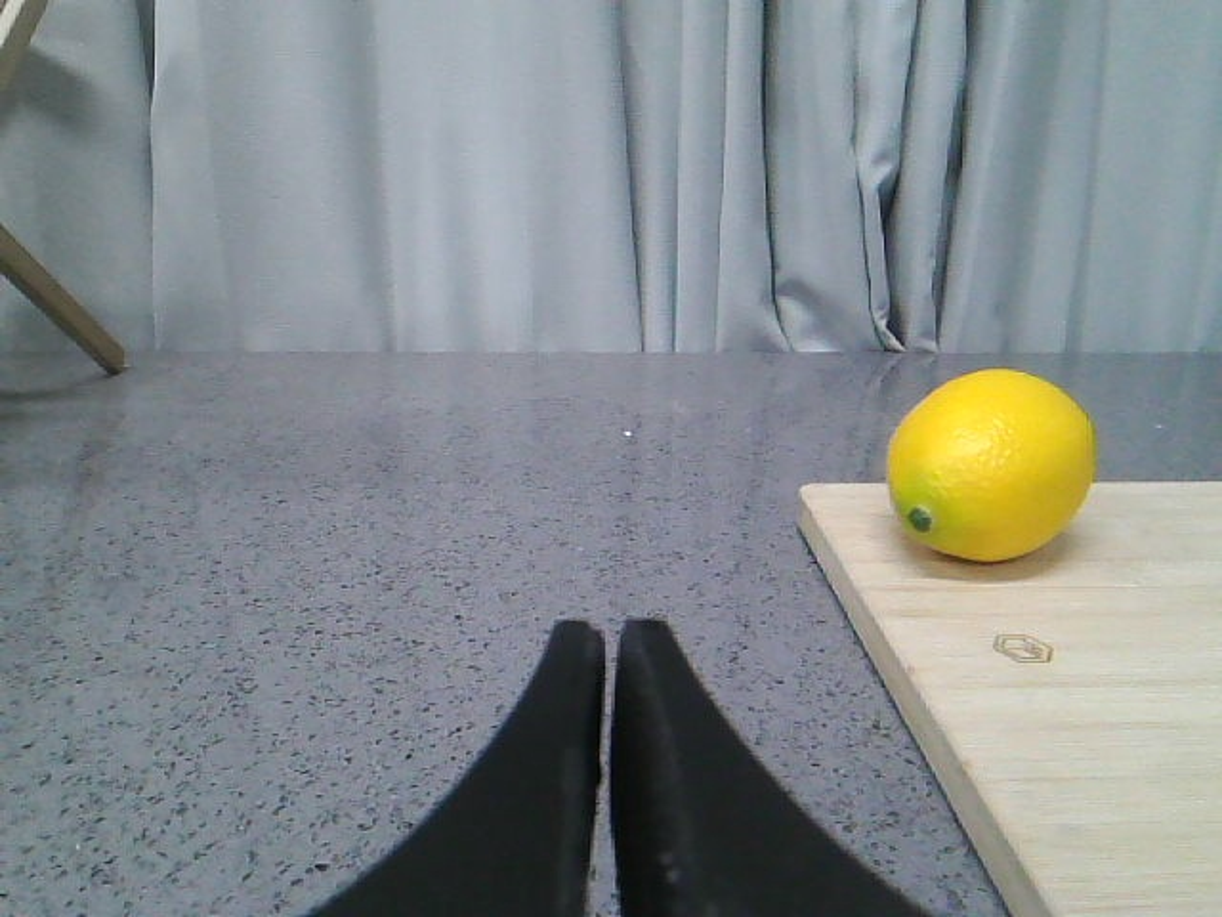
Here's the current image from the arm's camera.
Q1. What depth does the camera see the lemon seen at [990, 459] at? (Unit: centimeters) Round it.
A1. 32 cm

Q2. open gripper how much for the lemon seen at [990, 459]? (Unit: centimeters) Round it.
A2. 7 cm

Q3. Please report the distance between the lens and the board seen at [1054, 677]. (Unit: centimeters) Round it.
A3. 28 cm

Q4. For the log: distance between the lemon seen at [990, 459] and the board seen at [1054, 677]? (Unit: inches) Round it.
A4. 3 in

